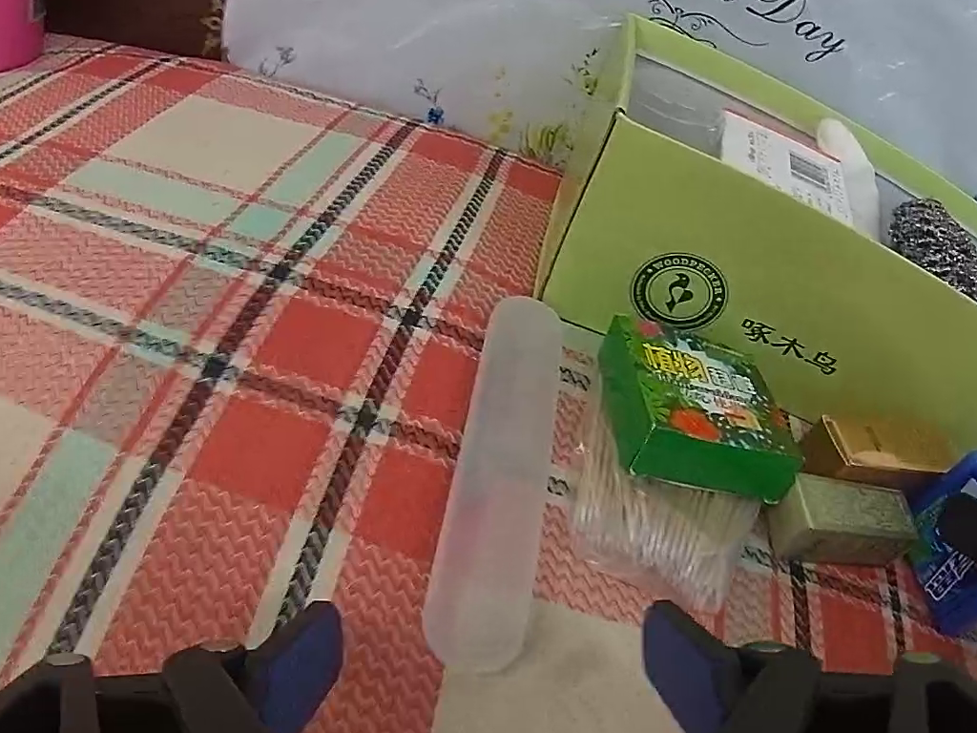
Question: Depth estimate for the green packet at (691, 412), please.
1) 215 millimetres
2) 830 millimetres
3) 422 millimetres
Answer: 1

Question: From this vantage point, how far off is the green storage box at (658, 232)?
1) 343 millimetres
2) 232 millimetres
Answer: 2

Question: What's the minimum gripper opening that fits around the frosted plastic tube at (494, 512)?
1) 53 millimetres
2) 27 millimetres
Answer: 2

